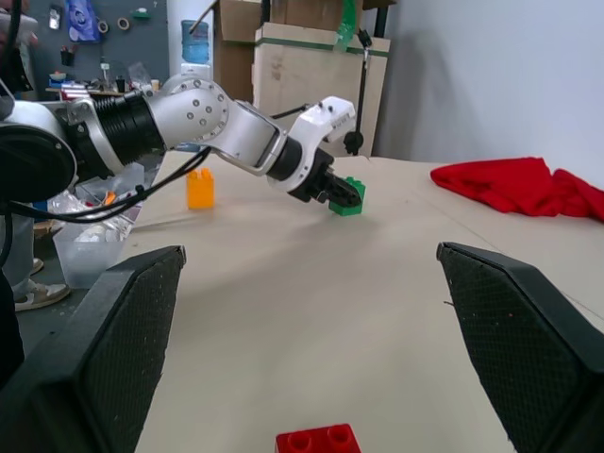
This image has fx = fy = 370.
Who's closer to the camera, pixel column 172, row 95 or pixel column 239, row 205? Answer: It looks like pixel column 172, row 95 is nearer.
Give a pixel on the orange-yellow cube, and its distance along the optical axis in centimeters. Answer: column 200, row 187, 45.1 cm
